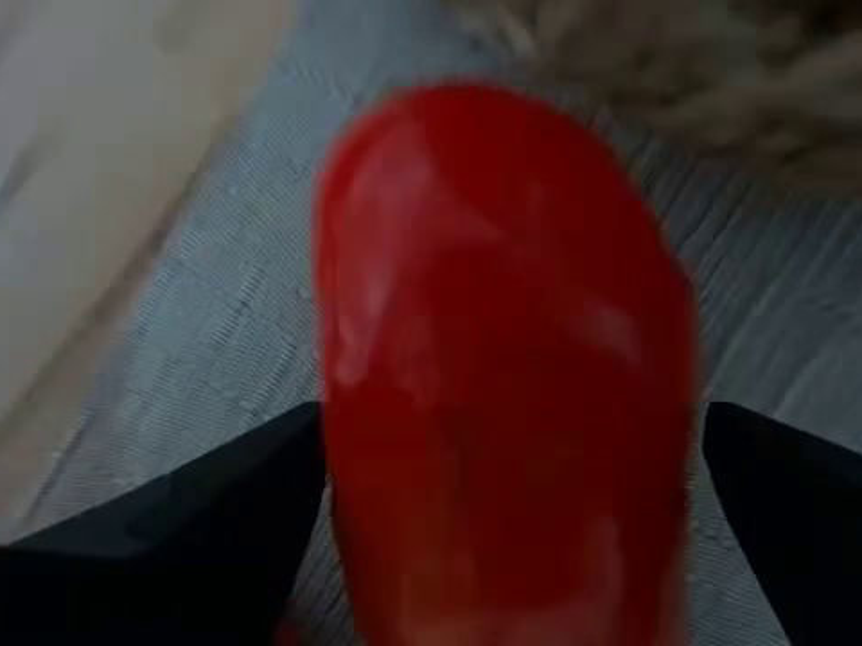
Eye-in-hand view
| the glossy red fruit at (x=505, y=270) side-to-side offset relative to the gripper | Left 5 mm. |
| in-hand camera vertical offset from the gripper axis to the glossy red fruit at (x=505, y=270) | Up 33 mm. |
